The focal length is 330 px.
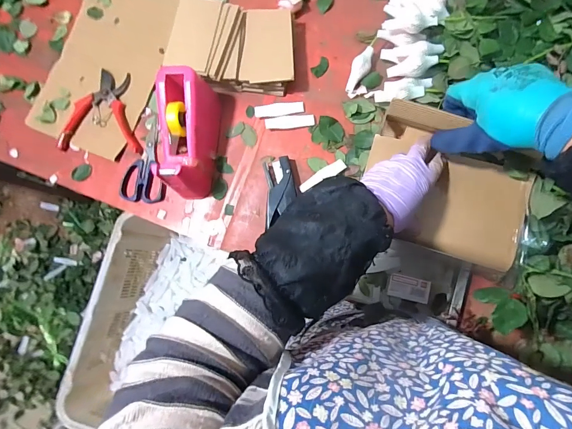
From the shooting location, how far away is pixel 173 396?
23.2 cm

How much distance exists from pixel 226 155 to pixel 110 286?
74.1 cm

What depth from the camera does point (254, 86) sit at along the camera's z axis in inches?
23.53

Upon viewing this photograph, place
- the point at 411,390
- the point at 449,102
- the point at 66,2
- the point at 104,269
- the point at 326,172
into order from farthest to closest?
the point at 104,269, the point at 66,2, the point at 326,172, the point at 449,102, the point at 411,390

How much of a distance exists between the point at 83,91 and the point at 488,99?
71.4cm

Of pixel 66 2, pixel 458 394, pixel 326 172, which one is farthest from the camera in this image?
pixel 66 2

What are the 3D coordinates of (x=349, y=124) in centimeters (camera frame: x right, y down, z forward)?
(11.7, -16.5, 59.2)

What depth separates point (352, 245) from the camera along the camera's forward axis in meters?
0.29

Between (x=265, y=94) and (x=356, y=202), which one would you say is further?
(x=265, y=94)

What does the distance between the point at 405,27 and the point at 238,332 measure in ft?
1.74

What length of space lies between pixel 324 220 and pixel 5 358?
1.72 metres

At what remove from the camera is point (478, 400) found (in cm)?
19.2

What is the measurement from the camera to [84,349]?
3.579 ft

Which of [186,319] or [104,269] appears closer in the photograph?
[186,319]

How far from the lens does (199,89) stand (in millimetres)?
555

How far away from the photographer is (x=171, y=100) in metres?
0.56

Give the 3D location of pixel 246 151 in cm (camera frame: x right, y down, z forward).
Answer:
(-7.0, -11.7, 61.6)

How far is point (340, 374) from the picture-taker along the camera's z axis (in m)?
0.24

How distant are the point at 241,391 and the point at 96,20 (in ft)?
2.43

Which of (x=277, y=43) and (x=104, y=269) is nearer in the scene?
(x=277, y=43)

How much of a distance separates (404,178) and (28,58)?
2.560ft

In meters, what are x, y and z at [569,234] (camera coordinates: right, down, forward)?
(0.358, 0.025, 0.386)

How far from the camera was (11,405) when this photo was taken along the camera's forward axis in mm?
1446
